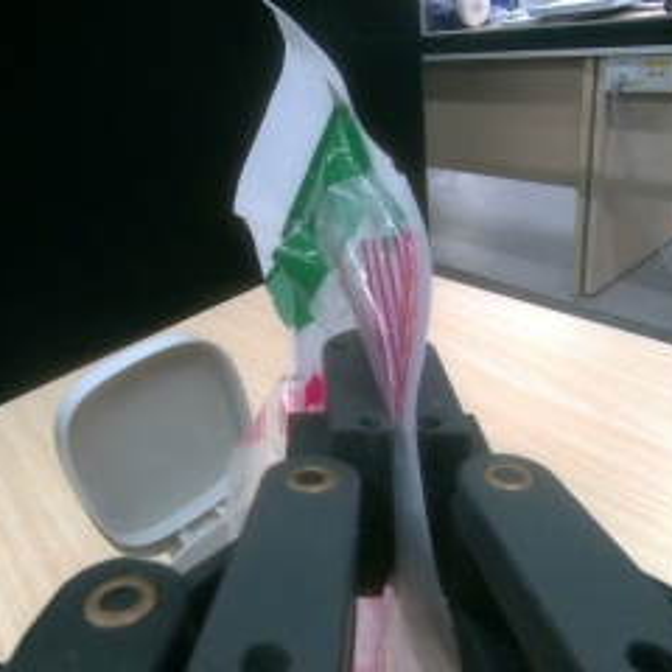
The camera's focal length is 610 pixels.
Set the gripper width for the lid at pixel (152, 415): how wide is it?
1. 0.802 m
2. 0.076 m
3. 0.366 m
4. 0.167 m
2.
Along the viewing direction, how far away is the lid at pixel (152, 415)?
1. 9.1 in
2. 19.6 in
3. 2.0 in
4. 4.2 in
1.
